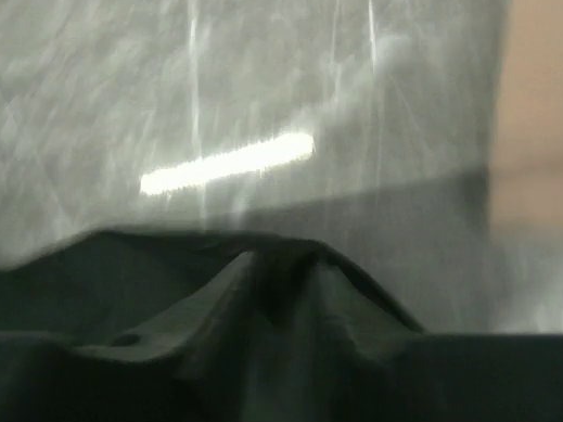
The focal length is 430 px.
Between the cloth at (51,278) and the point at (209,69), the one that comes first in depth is the point at (209,69).
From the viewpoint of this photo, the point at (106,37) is 0.31 meters away.
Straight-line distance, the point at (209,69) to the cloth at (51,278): 0.22 meters.
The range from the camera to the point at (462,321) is 0.26 meters.
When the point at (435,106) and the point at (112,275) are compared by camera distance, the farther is the point at (112,275).
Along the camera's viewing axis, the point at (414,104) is 0.25 meters out.
